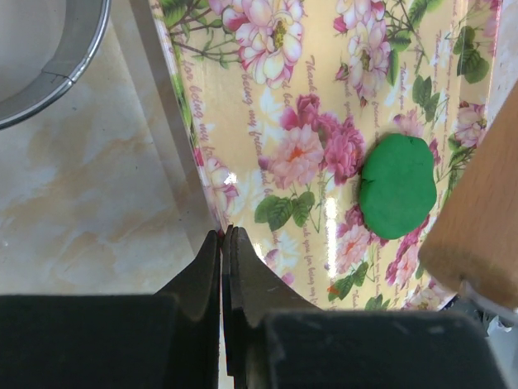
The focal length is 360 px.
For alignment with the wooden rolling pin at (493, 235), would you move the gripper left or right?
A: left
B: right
B

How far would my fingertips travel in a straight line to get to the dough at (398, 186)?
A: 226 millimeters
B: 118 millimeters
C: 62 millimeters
B

